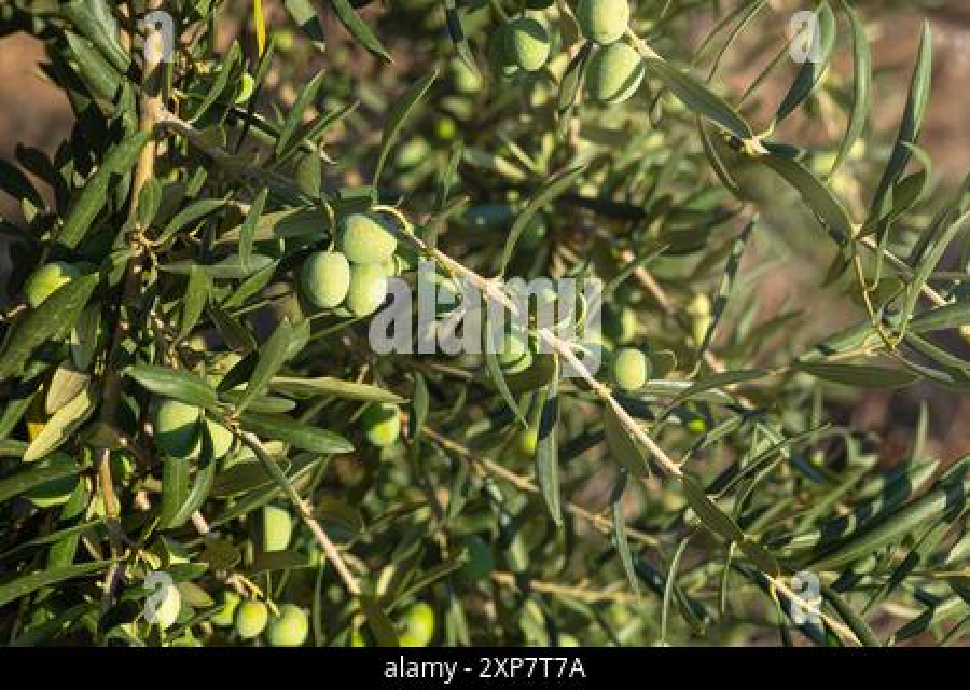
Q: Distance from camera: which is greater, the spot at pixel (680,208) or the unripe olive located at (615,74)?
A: spot at pixel (680,208)
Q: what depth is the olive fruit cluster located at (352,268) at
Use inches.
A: 21.9
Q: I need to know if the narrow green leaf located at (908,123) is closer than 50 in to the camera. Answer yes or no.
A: yes
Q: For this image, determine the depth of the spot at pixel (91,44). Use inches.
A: 23.8
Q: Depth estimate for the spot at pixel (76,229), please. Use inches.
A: 22.5
